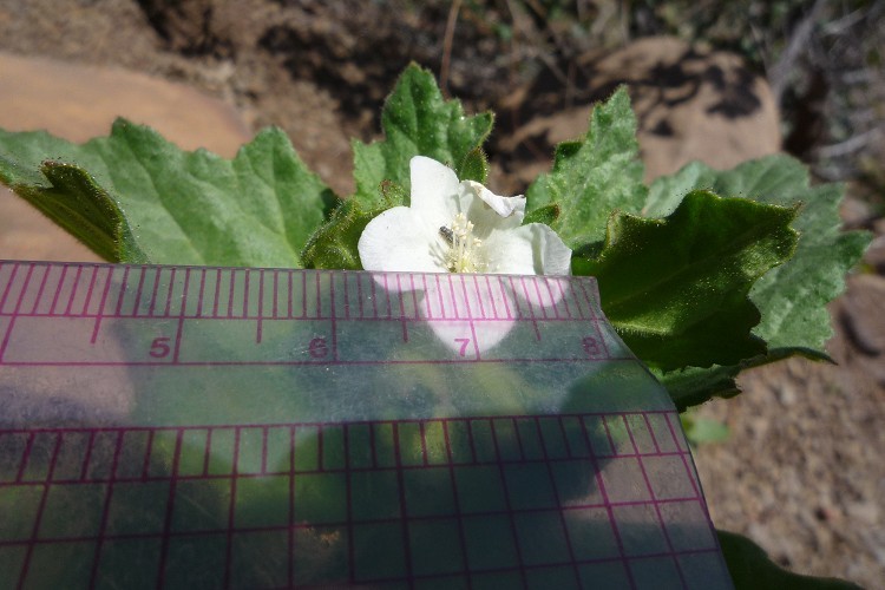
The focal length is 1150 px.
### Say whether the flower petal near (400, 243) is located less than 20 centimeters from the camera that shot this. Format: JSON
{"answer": true}

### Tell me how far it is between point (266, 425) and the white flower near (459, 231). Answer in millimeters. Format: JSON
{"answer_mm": 23}

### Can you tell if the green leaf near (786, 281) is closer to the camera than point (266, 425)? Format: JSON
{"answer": false}

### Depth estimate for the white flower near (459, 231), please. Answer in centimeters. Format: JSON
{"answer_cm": 9.0}

